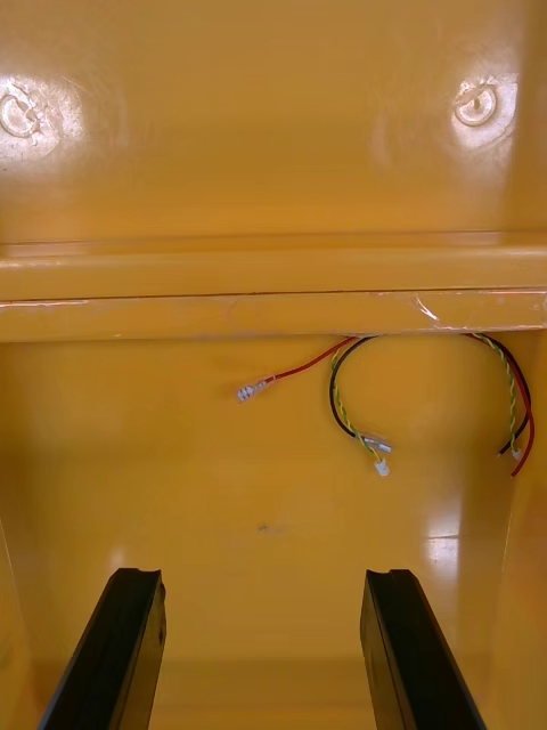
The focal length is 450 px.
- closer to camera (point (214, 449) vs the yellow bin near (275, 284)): The yellow bin near (275, 284).
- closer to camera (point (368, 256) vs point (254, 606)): Point (368, 256).
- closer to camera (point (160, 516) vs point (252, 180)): Point (252, 180).
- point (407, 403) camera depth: 0.243 m.
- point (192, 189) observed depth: 0.213 m.
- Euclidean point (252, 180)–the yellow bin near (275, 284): 0.072 m.
